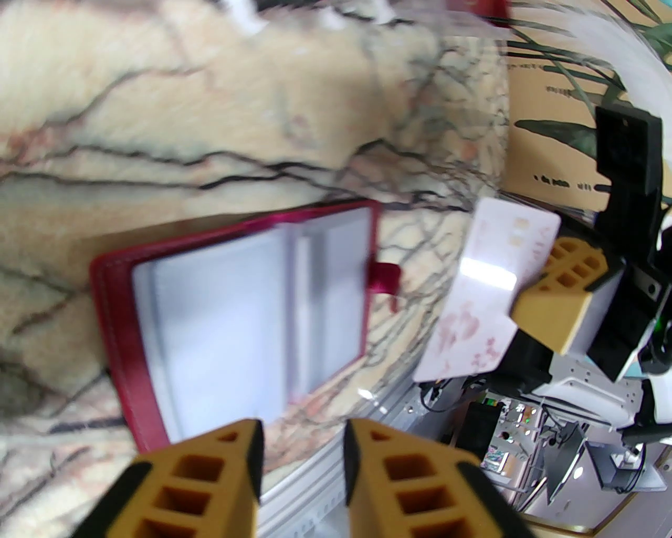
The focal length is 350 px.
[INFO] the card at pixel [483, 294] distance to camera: 12.8 cm
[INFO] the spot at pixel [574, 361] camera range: 31.9 cm
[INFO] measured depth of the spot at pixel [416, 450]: 6.8 cm
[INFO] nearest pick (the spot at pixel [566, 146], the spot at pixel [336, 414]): the spot at pixel [336, 414]
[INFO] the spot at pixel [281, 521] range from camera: 22.0 cm
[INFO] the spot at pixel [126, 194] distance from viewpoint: 9.4 cm
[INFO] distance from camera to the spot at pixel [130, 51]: 8.0 cm
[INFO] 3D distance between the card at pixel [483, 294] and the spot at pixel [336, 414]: 15.2 cm
